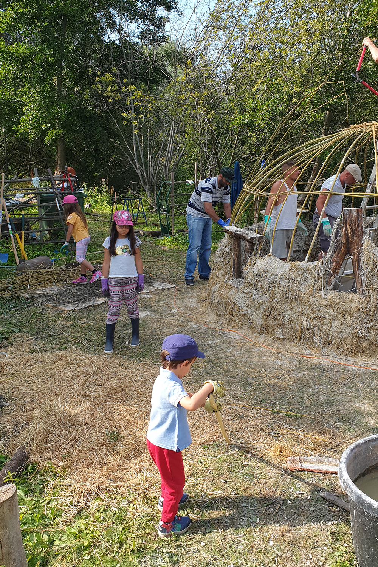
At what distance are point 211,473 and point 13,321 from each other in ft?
12.2

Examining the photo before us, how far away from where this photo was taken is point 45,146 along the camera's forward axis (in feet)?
60.3

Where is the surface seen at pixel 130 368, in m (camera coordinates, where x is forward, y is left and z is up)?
(3.95, 0.58, -0.85)

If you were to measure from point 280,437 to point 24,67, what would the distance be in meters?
15.0

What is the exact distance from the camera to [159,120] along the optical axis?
52.0 ft

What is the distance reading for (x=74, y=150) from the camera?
1791 cm

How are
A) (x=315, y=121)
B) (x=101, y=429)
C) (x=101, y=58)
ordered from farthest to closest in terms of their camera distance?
(x=101, y=58), (x=315, y=121), (x=101, y=429)

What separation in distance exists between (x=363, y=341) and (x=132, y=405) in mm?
2435

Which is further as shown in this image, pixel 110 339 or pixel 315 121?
pixel 315 121

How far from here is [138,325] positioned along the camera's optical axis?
14.6 feet

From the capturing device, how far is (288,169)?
510cm

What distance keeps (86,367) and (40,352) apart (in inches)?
29.1

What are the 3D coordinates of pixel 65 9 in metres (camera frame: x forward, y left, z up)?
(13.36, 4.18, 9.31)

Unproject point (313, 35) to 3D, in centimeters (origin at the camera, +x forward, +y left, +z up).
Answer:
(794, -252, 500)

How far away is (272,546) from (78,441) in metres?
1.47

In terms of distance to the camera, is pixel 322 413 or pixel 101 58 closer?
pixel 322 413

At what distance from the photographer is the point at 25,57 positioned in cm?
1331

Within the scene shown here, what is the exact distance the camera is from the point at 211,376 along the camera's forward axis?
3.81 m

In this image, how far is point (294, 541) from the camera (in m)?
2.04

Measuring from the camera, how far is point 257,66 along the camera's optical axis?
8344mm

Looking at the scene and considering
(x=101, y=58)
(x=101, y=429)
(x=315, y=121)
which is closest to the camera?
(x=101, y=429)

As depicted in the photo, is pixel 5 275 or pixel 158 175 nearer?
pixel 5 275

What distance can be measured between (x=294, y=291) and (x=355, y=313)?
2.16ft
